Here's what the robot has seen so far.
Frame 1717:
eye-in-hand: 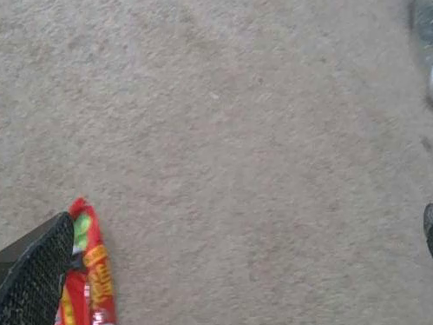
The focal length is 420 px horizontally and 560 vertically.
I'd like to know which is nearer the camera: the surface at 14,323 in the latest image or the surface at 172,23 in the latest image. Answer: surface at 14,323 in the latest image
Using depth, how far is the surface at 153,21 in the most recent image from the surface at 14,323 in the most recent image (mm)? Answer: 275
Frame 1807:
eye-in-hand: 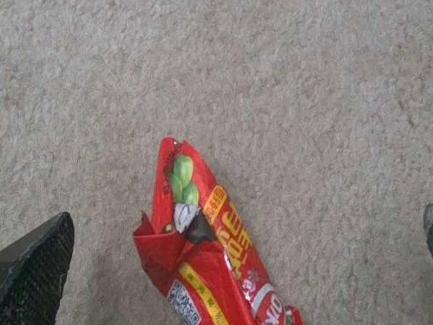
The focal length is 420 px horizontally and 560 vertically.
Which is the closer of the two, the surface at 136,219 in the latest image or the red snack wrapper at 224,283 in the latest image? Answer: red snack wrapper at 224,283 in the latest image
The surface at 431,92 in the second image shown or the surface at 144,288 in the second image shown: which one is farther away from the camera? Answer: surface at 431,92 in the second image shown
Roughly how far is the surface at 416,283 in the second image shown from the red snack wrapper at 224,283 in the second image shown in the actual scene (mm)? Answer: 76
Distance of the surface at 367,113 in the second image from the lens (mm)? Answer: 180
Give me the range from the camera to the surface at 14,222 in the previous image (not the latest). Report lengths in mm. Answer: 226
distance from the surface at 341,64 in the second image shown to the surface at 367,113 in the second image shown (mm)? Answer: 21
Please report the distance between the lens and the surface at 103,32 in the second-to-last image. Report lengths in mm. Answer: 315
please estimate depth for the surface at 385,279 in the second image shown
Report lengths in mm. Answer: 151
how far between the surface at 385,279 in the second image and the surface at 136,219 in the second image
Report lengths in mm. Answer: 92
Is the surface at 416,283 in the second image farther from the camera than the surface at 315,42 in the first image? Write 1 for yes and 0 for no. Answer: 0
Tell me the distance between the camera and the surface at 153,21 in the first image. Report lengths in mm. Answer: 343
